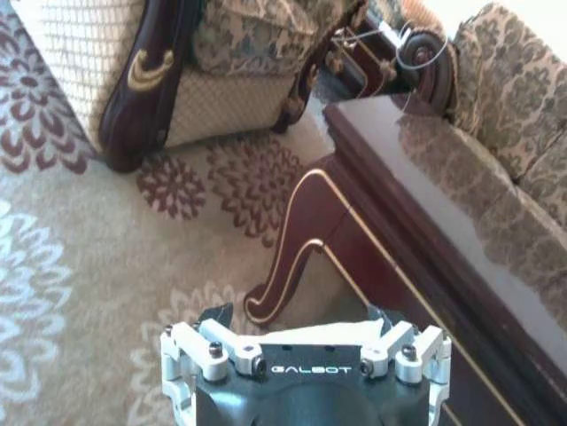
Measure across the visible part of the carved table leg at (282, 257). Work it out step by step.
True size ≈ 38.4 cm
Edges: (246, 313), (329, 186)
Apparent size = sqrt((329 - 246)^2 + (313 - 186)^2) = 152 px
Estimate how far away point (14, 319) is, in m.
0.546
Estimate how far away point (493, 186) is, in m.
0.979
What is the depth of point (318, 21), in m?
1.140
